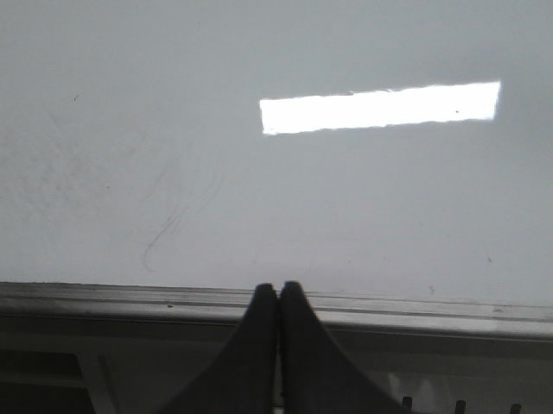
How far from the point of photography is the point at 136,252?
0.944 feet

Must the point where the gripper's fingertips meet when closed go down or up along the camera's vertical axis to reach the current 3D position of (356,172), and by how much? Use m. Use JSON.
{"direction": "up", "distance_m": 0.048}

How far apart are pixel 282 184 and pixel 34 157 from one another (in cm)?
19.2

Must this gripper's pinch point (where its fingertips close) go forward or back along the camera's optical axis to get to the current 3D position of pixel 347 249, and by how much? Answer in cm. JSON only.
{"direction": "forward", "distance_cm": 14.7}

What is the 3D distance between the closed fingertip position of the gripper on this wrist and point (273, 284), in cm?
15.1

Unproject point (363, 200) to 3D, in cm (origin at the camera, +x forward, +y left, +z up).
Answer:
(27.1, -5.3, -0.2)

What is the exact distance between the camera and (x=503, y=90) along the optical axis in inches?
10.80

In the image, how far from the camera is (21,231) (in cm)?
30.6

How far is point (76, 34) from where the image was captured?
1.128 feet

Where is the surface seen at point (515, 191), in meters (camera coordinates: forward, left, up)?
(0.258, -0.142, 0.004)

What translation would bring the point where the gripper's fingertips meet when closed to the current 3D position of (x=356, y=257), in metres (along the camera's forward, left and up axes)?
(0.145, -0.047, -0.005)

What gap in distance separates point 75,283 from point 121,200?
63 mm

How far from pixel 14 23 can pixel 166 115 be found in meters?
0.170

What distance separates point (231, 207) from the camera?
0.935ft

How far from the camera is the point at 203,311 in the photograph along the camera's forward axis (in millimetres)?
265

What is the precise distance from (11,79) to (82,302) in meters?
0.195

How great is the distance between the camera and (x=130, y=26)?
0.337 meters

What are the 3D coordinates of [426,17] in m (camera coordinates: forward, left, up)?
(0.294, -0.101, 0.125)

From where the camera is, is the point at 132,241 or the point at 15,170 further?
the point at 15,170

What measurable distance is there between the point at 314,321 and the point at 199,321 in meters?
0.191

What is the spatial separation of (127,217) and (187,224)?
4.5cm

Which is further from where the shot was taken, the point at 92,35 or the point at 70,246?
the point at 92,35

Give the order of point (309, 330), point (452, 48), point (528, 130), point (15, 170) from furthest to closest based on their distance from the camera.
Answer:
1. point (15, 170)
2. point (452, 48)
3. point (528, 130)
4. point (309, 330)

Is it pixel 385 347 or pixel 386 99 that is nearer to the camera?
pixel 385 347

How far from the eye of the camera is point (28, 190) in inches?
12.37

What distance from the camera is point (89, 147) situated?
31.6 cm

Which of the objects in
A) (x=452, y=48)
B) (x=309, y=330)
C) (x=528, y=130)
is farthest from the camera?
(x=452, y=48)
